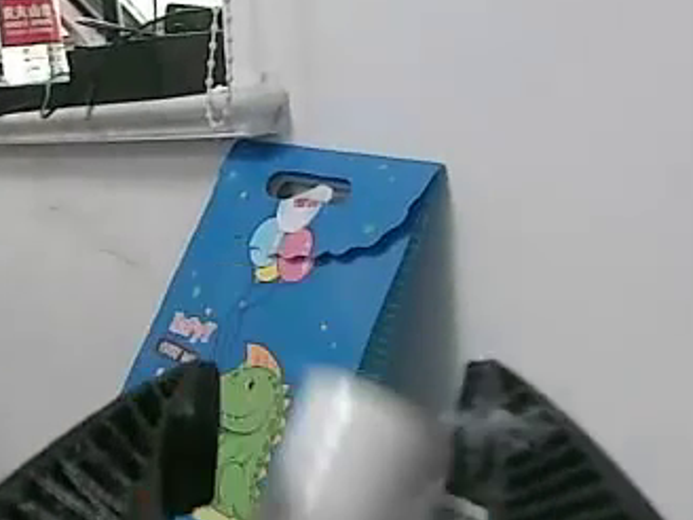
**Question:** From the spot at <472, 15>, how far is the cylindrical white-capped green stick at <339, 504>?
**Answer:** Roughly 45.9 cm in a straight line.

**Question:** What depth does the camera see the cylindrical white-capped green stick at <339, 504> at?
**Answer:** 11.6 cm or so.

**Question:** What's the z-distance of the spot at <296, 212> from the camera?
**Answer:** 61.4 cm from the camera.

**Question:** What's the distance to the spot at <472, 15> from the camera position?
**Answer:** 53.7 cm, roughly.

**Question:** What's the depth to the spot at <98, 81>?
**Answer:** Approximately 78.5 cm.

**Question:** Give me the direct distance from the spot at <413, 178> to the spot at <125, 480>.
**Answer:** Roughly 47.7 cm.

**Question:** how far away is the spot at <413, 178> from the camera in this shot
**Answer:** The spot at <413, 178> sits about 57.0 cm away.

